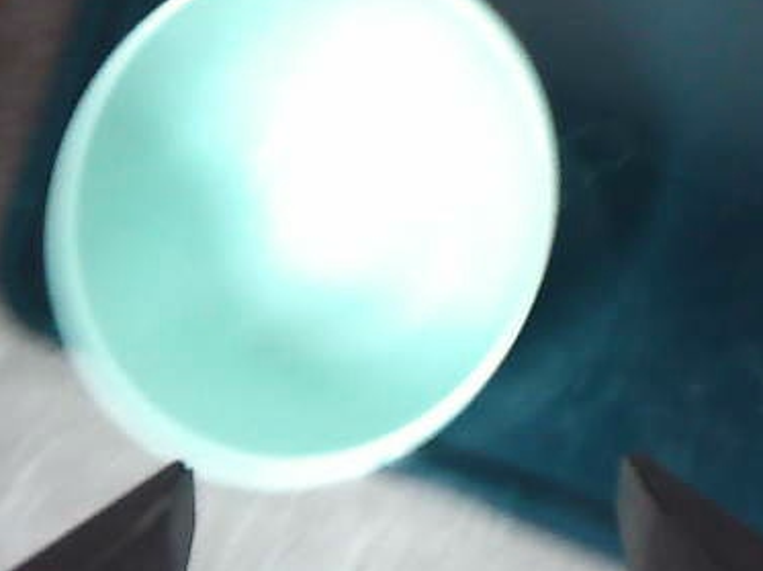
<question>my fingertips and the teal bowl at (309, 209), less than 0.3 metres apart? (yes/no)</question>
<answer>Yes.</answer>
